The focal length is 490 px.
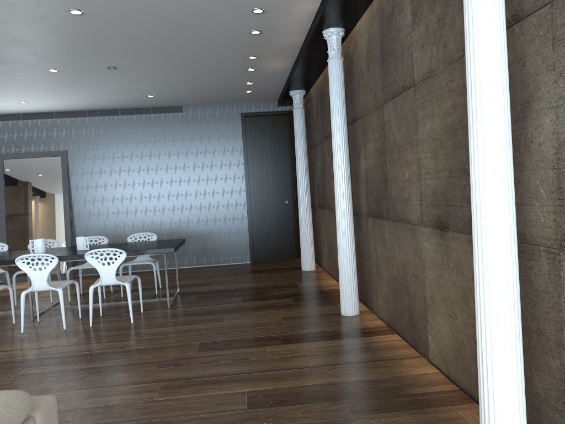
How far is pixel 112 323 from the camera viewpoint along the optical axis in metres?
5.32

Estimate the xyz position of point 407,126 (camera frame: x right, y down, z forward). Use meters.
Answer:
(0.94, -0.65, 3.68)

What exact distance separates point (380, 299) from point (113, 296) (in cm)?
394

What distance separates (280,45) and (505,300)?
4.41 meters

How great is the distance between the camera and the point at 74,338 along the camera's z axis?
480 centimetres

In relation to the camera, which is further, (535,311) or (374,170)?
(374,170)

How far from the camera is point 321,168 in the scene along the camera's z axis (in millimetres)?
7423

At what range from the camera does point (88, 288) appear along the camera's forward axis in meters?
7.59

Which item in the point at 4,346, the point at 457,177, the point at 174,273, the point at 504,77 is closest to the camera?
the point at 504,77

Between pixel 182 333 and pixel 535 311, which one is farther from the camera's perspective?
pixel 182 333

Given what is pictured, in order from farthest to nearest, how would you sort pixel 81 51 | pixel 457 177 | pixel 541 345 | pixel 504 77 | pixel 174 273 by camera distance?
pixel 174 273 → pixel 81 51 → pixel 457 177 → pixel 541 345 → pixel 504 77

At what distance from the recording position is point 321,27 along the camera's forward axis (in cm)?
483

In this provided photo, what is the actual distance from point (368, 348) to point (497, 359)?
1.98 m

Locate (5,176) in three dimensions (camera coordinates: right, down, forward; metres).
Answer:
(-4.94, -0.63, 8.72)

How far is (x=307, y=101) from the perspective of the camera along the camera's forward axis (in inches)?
332

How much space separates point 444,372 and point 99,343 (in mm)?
3104

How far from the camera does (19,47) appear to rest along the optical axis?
16.9 feet

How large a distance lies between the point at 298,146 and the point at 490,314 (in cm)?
603

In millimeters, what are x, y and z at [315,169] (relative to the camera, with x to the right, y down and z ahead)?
(540, -703, 8045)

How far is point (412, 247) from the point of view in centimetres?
375

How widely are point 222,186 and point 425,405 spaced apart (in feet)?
22.1

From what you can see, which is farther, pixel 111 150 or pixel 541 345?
pixel 111 150

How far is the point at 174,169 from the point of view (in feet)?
29.7
